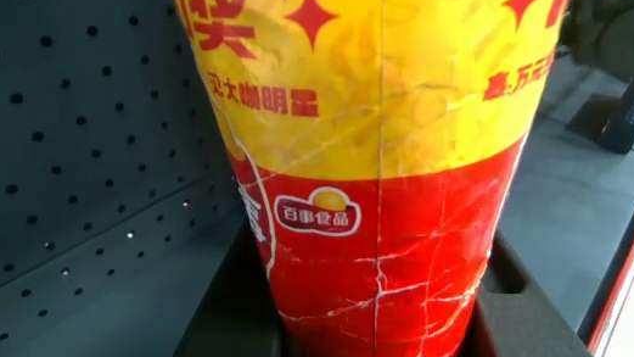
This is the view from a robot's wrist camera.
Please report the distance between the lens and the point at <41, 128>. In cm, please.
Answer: 23.4 centimetres.
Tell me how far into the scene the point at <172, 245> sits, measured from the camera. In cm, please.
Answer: 34.3 centimetres.
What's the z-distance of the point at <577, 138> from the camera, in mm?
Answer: 532 millimetres.
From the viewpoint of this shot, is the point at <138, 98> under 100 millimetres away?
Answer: Nope.
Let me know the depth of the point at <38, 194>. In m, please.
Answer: 0.247 metres.
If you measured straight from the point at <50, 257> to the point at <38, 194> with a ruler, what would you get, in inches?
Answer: 1.9 inches.
